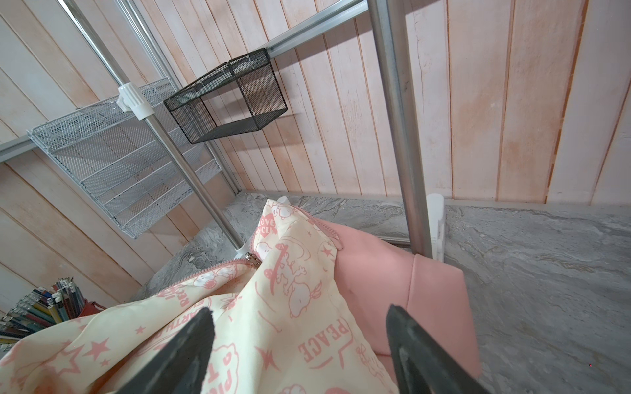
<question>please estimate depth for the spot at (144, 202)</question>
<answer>about 64.0 cm</answer>
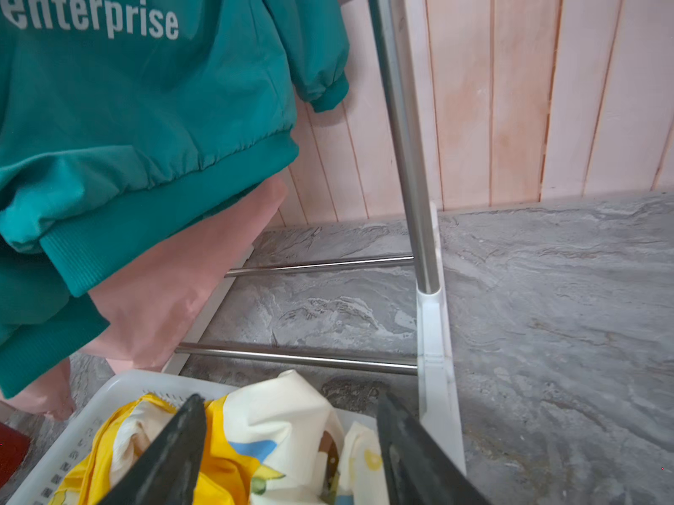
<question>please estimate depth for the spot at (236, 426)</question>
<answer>about 17.4 cm</answer>
